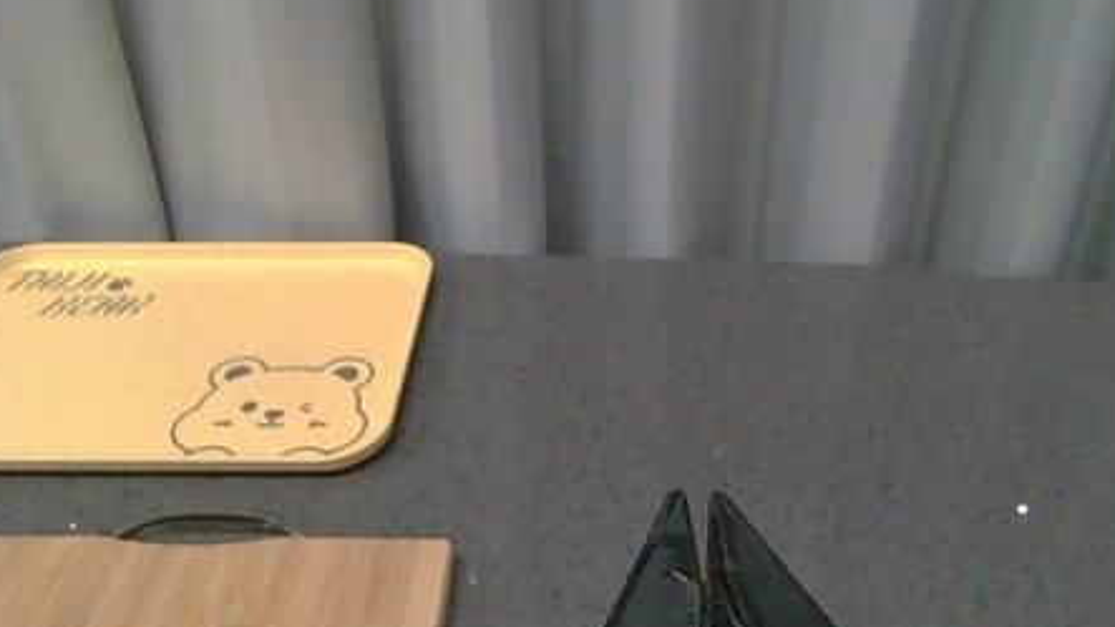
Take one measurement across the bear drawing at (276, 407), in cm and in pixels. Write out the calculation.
True size ~ 9.6 cm
Opposite edges: (190, 407), (361, 407)
Size in pixels = 361 - 190 = 171 px
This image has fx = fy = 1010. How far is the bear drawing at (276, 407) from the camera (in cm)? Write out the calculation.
Distance from the camera = focal length * true size / size in pixels = 1010 * 9.6 / 171 = 56.7 cm
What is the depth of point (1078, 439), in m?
0.540
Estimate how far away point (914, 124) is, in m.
0.651
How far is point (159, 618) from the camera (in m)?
0.419
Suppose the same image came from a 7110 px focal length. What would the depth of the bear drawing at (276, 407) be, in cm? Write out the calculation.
Distance from the camera = focal length * true size / size in pixels = 7110 * 9.6 / 171 = 399.2 cm
